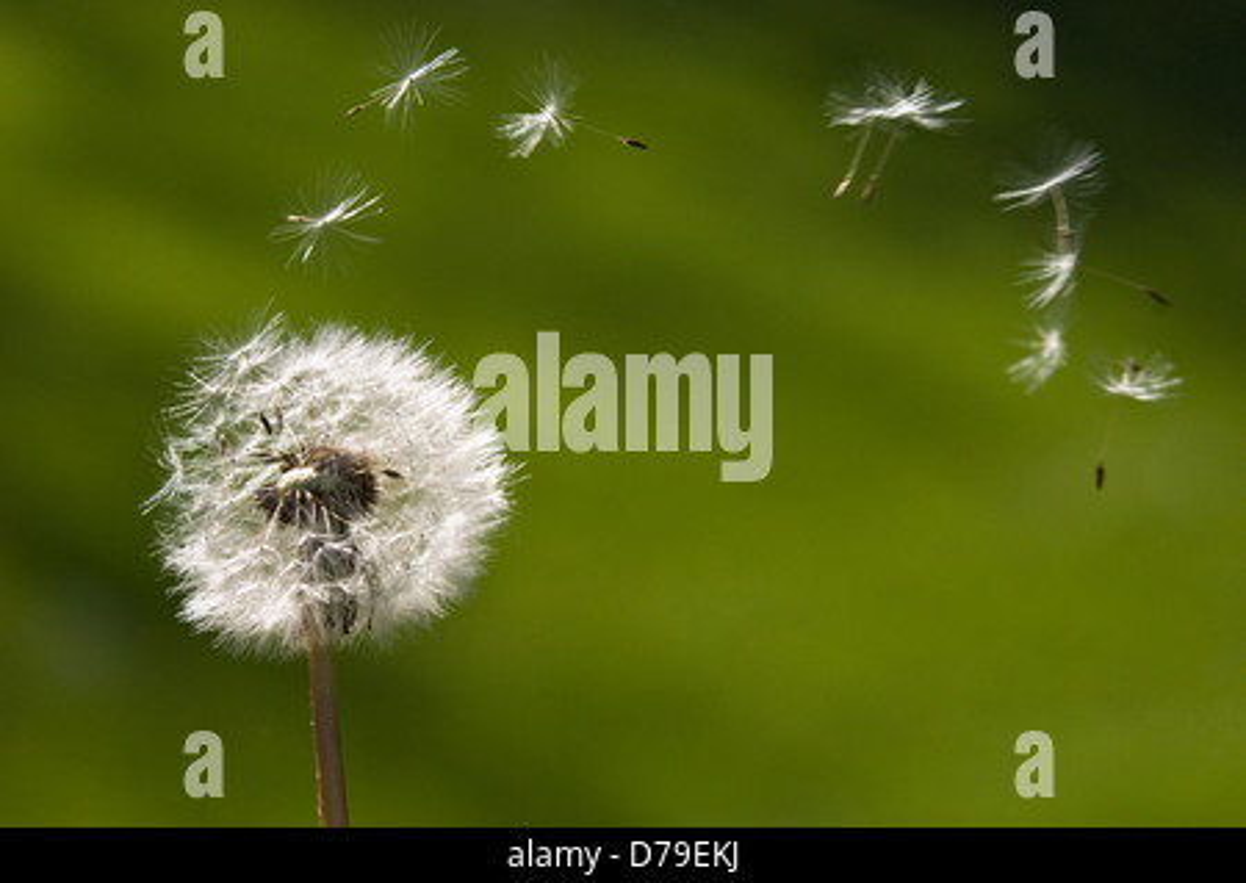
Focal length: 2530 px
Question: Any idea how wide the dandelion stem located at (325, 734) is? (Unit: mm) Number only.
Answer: 3

